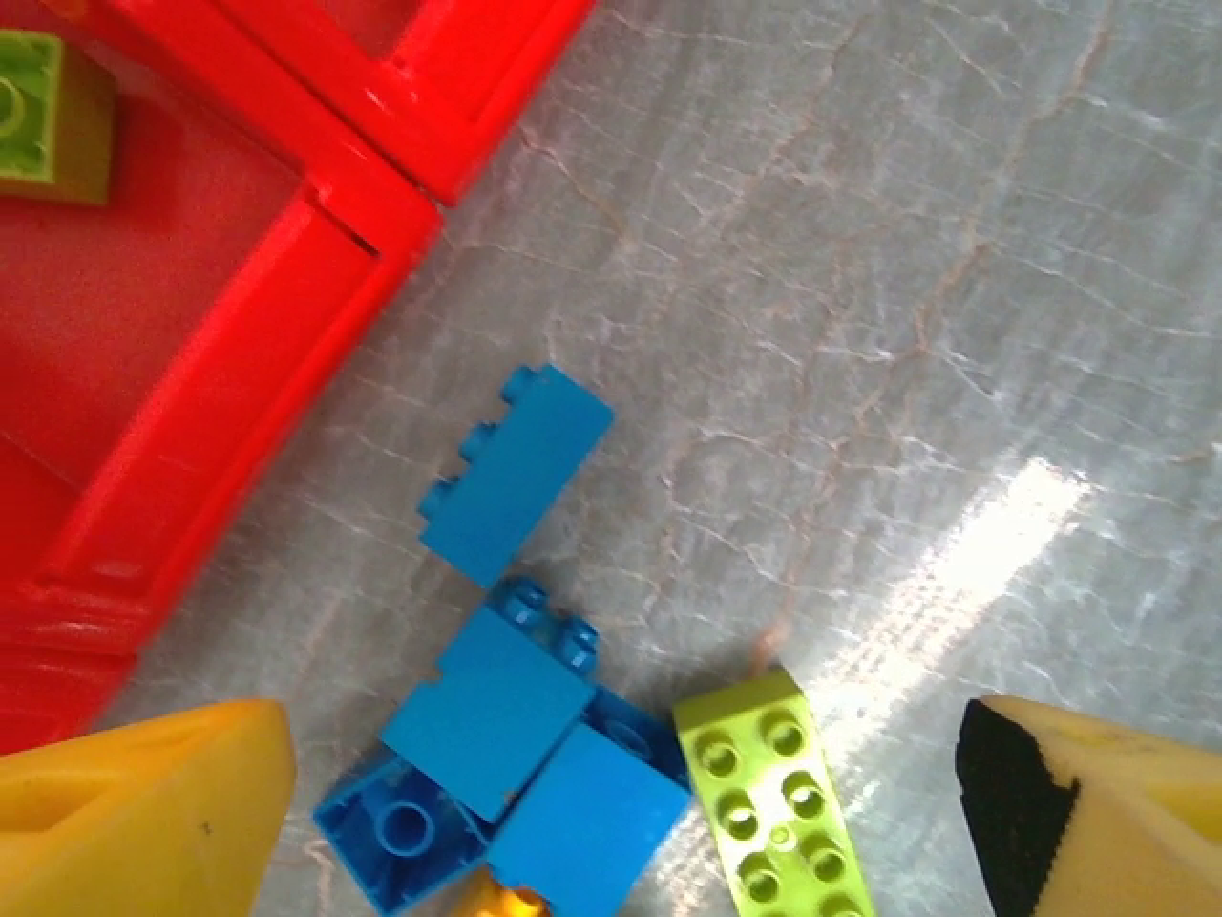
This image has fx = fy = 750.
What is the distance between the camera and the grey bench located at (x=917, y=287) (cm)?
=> ~19 centimeters.
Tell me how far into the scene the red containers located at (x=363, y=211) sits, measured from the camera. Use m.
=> ~0.15 meters.
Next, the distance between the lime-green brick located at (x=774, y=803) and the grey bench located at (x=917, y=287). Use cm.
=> ~13 centimeters.
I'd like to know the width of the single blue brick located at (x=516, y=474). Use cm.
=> ~2 centimeters.
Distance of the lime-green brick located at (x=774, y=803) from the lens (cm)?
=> ~18 centimeters.
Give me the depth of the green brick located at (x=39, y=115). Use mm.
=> ~167 millimeters.
